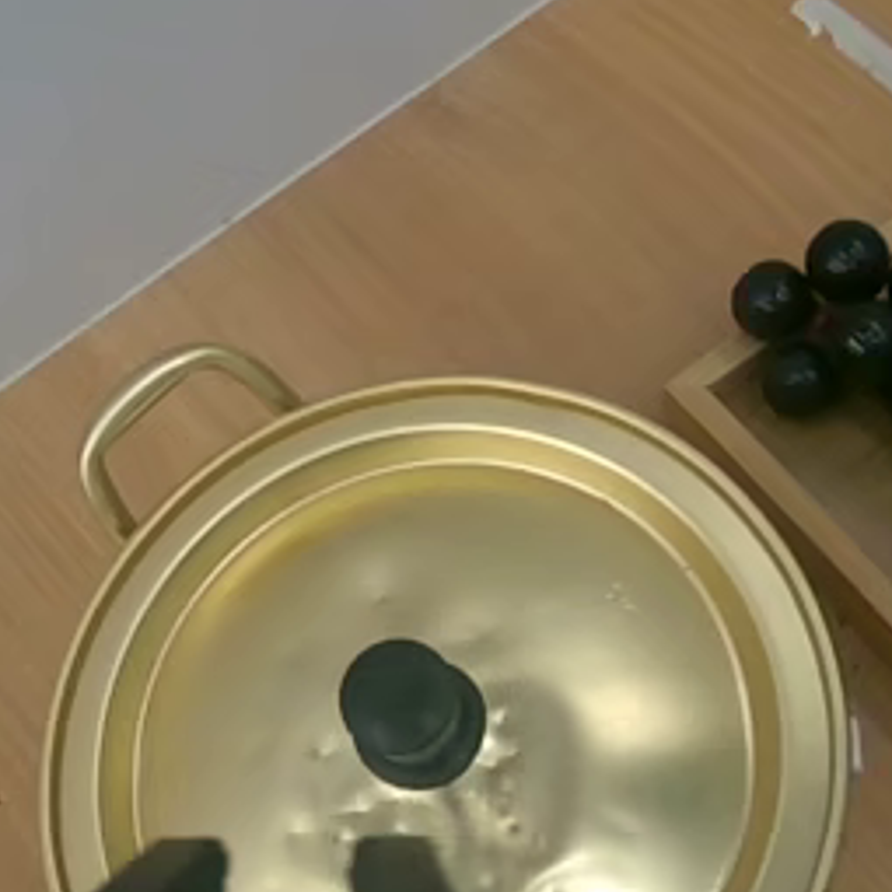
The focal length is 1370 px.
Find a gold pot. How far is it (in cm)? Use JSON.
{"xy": [596, 708], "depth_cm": 28.1}
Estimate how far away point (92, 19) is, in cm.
35.3
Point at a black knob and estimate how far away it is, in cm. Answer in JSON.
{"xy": [407, 708], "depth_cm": 26.1}
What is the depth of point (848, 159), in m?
0.41
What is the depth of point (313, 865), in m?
0.28
